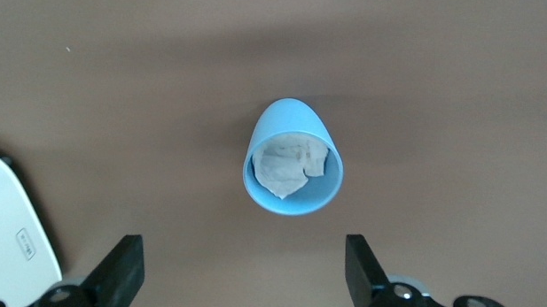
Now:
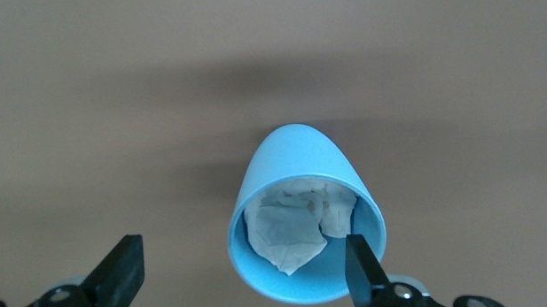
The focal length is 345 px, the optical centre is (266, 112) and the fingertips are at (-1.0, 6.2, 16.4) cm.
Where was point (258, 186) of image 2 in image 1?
[262, 138]
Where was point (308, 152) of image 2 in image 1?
[296, 117]
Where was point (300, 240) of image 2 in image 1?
[289, 178]
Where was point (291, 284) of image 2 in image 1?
[283, 204]
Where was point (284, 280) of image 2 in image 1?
[279, 202]
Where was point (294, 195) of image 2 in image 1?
[286, 148]
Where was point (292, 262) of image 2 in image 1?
[283, 191]
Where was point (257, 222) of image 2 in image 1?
[261, 165]
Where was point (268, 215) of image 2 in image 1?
[268, 162]
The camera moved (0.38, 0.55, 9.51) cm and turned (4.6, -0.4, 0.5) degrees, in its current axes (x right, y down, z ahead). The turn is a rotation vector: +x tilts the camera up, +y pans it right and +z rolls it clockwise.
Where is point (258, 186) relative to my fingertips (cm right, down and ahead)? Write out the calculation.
Same point in image 1: (262, 138)
Lens distortion: small
Without the rotation = (262, 138) rotated by (-4.6, 0.4, -0.5) degrees = (265, 166)
Shift in y = 166 - 186 = -20 px
Pixels from centre = 166 - 112 = 54 px
Depth = (focal length · move down - pixels from centre · move ahead) / shift = (345 · 0.55 - 54 · 9.51) / (-20) = (189.75 - 513.54) / (-20) = -323.79 / (-20) = 16.2 cm
Right of the camera = (x - centre x) · depth / focal length = (258 - 266) · 16.2 / 345 = -0.4 cm
Down from the camera = (y - centre y) · depth / focal length = (186 - 112) · 16.2 / 345 = 3.5 cm
Offset = (right, down, depth) - fingertips = (-0.4, 3.5, 16.2) - (-1.0, 6.2, 16.4) = (0.6, -2.7, -0.2) cm
Between the fingers? no
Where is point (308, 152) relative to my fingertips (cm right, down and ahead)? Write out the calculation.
Same point in image 1: (296, 117)
Lens distortion: small
Without the rotation = (296, 117) rotated by (-4.6, 0.4, -0.5) degrees = (299, 145)
Shift in x = 299 - 308 = -9 px, too small to triangulate
Depth ≈ 19.5 cm
Right of the camera = (x - centre x) · depth / focal length = (308 - 266) · 19.5 / 345 = 2.4 cm
Down from the camera = (y - centre y) · depth / focal length = (152 - 112) · 19.5 / 345 = 2.3 cm
Offset = (right, down, depth) - fingertips = (2.4, 2.3, 19.5) - (-1.0, 6.2, 16.4) = (3.4, -3.9, 3.1) cm
Between the fingers? no
